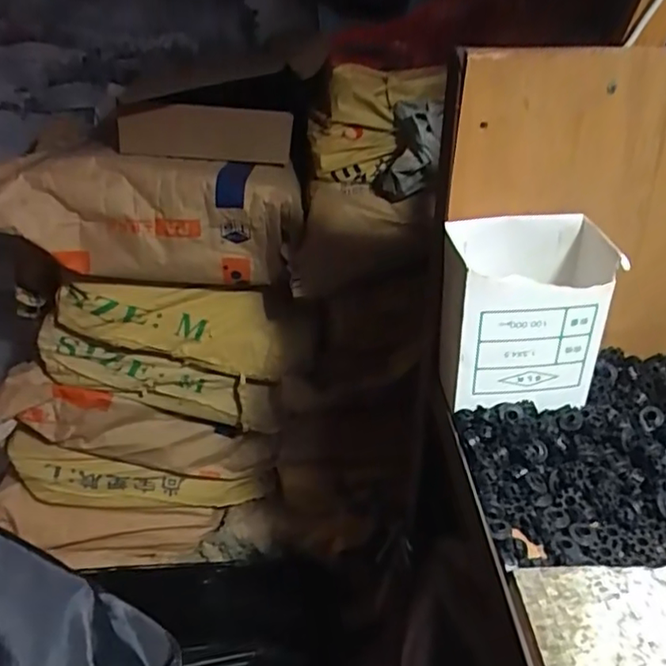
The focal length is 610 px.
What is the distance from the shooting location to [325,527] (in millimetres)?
1206

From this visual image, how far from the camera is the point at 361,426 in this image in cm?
111.0

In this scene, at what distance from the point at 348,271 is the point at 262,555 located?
670 millimetres

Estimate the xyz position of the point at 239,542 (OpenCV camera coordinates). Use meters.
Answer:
(-0.190, 0.424, 1.237)

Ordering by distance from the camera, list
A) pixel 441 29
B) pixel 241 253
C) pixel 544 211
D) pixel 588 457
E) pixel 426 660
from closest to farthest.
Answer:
pixel 588 457 → pixel 544 211 → pixel 426 660 → pixel 441 29 → pixel 241 253

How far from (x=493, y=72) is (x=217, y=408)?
824 mm

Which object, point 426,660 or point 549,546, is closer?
point 549,546

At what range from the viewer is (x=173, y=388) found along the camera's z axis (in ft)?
3.613

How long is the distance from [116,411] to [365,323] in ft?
1.631

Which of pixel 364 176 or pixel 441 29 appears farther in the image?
pixel 364 176

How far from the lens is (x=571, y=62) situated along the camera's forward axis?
1.438 feet

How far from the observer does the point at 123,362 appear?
1.082m

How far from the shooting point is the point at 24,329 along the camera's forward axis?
61.29 inches

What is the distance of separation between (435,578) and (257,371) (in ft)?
1.541

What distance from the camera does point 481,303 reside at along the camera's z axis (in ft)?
1.490

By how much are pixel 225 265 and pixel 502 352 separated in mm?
577

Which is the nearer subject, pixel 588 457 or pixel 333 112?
pixel 588 457

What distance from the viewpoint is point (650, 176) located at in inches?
19.47

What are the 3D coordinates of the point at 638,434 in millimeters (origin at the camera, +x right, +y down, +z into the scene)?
(237, 79, 470)

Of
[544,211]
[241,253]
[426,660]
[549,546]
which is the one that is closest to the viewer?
[549,546]

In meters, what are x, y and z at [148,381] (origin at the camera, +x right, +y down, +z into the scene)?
(-0.331, 0.087, 1.093)

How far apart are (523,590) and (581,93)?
0.351 meters

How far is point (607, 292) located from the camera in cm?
45.7
